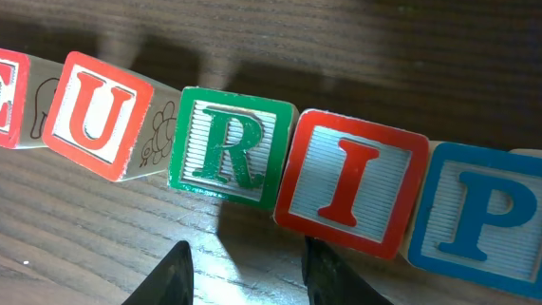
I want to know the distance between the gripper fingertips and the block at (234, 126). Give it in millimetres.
44 millimetres
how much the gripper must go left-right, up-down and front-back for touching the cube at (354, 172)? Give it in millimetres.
Right 27 millimetres; up 37 millimetres; back 7 millimetres
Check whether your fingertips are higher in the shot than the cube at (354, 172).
No
